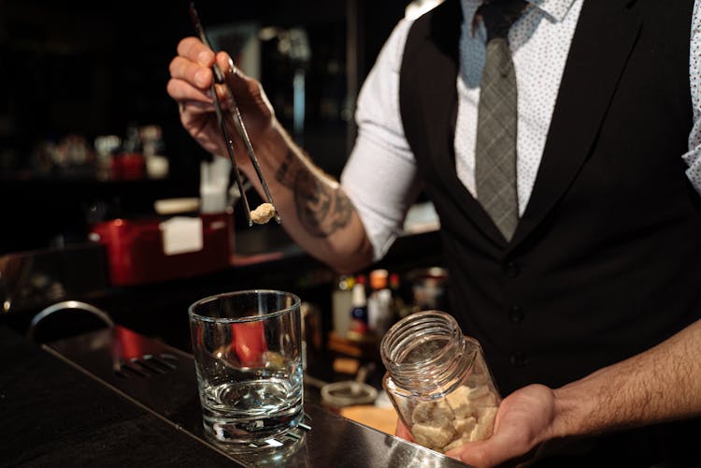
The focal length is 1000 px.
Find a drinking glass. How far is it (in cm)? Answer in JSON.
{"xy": [248, 364], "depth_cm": 73.1}
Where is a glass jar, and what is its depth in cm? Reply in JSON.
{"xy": [438, 382], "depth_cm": 73.6}
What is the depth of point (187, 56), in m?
0.90
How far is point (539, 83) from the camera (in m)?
0.99
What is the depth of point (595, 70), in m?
0.94
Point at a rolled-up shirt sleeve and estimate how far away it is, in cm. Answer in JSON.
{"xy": [382, 151], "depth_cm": 111.4}
